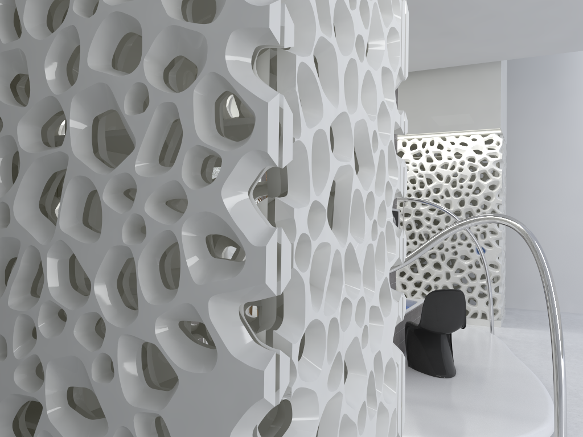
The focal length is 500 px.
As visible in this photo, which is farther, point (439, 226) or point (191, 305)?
point (439, 226)

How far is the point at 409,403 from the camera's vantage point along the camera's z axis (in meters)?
4.06

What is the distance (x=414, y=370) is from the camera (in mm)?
5006

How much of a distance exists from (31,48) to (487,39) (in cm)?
632

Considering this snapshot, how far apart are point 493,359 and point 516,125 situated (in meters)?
6.15

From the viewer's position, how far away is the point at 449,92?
8.07 metres

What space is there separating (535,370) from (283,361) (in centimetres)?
540

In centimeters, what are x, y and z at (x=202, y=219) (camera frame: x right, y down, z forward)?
(-20, 0, 114)

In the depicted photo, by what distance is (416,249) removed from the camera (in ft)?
11.3

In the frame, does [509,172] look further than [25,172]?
Yes

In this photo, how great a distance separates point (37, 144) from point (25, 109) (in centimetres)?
10

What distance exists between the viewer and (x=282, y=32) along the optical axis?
1179mm

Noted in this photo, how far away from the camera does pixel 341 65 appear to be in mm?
1442

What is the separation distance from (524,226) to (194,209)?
2300mm

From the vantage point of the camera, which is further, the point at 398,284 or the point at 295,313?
the point at 398,284

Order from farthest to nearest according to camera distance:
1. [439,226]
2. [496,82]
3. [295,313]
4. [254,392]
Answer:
[439,226]
[496,82]
[295,313]
[254,392]

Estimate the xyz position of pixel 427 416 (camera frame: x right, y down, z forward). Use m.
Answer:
(1.02, 1.48, 3.77)

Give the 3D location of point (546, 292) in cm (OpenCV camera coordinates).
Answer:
(136, 39, 269)

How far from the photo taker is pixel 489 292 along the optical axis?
7.29m

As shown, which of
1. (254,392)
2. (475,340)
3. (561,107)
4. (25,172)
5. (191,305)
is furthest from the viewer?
(561,107)

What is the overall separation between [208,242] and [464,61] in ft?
23.2

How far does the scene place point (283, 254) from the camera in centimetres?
112

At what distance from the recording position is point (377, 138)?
5.82 ft
